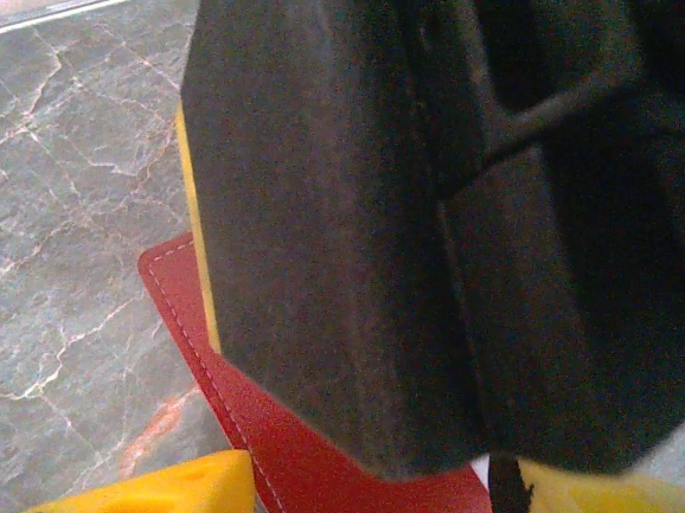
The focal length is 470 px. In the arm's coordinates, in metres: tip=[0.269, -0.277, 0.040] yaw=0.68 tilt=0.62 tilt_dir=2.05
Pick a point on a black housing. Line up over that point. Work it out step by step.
Black housing: pixel (442, 237)
Spot straight below the gripper: (357, 434)
Gap right in the image: about -0.002 m
Gap up in the image: about 0.029 m
Image right, in the arm's axes = (cos(yaw), sin(yaw)) = (cos(0.68), sin(0.68)) = (0.778, 0.629)
Image up, in the arm's axes = (-sin(yaw), cos(yaw)) = (-0.629, 0.778)
Move = gap right * image right + gap up * image up = -0.002 * (0.778, 0.629) + 0.029 * (-0.629, 0.778) = (-0.020, 0.021) m
Goal = tip + move = (0.269, -0.277) + (-0.020, 0.021) = (0.249, -0.256) m
Distance to move = sqrt((-0.020)^2 + 0.021^2) = 0.029 m
Lined up already (within 0.02 m)? 0.029 >= 0.02, so no
